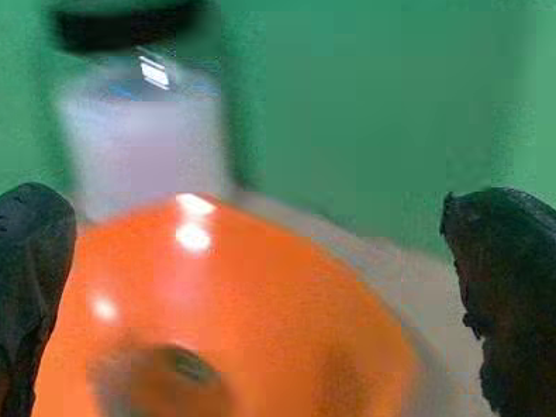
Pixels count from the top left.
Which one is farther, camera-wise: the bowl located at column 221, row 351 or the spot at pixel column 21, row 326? the bowl located at column 221, row 351
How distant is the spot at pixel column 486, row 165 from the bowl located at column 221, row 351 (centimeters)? 16.6 cm
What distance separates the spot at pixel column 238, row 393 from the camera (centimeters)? 27.2 cm
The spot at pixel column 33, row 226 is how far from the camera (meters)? 0.081 m
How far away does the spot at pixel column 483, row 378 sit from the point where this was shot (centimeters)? 9.4 cm
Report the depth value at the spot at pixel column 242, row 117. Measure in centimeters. 39.8 cm
